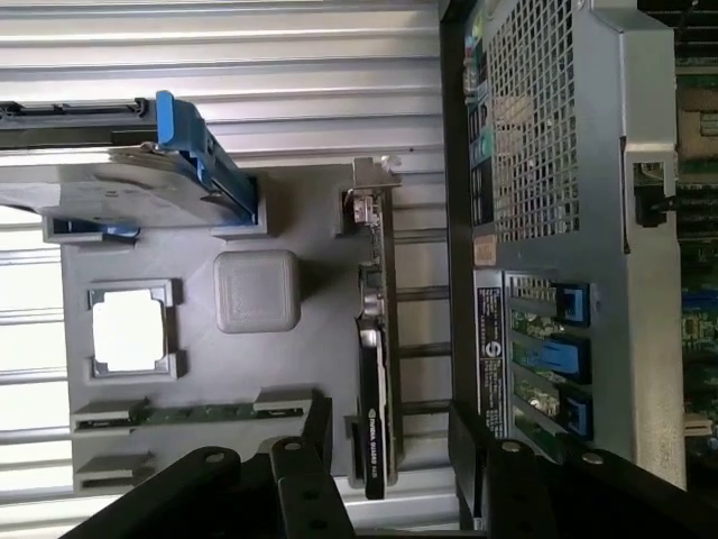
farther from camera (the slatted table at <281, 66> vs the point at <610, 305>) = slatted table at <281, 66>
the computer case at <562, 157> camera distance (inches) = 6.7
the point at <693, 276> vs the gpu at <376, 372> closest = gpu at <376, 372>
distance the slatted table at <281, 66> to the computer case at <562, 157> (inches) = 8.1
